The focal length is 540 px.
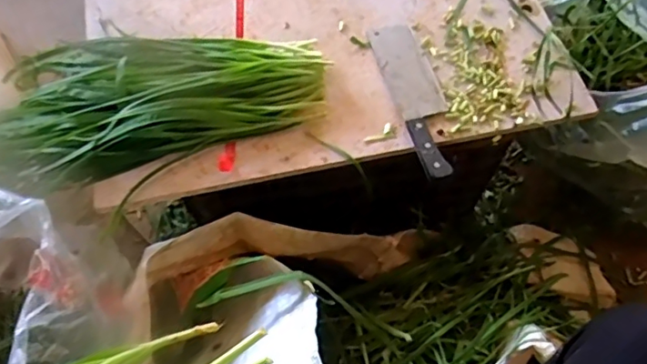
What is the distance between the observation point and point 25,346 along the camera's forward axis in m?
0.542

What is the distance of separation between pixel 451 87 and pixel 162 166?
40.5 cm

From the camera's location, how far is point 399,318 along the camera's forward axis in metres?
0.748

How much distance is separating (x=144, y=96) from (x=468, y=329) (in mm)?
544

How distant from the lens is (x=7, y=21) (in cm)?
130.0

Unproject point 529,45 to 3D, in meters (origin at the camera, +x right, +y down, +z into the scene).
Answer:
(0.314, -0.207, 0.816)

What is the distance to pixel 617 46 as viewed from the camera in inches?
36.29

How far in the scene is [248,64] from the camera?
721 millimetres

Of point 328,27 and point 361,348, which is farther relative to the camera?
point 328,27

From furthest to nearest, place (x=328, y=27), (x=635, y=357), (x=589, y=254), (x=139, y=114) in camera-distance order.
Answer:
(x=589, y=254)
(x=328, y=27)
(x=139, y=114)
(x=635, y=357)

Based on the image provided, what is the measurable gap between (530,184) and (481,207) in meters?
0.123

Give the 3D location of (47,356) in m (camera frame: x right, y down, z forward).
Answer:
(-0.274, 0.175, 0.553)

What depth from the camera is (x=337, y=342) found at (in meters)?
0.752

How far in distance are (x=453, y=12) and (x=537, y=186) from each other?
0.412 meters

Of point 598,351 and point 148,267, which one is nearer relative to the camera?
point 598,351

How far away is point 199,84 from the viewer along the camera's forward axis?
28.04 inches

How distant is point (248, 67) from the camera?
718 mm

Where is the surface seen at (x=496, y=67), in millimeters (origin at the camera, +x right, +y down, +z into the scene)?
(252, -166, 782)

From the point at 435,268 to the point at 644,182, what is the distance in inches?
17.17

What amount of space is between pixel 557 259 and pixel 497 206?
159 mm

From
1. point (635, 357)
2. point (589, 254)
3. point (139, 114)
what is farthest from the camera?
point (589, 254)

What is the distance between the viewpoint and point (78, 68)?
0.795 m

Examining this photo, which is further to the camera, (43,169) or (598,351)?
(43,169)
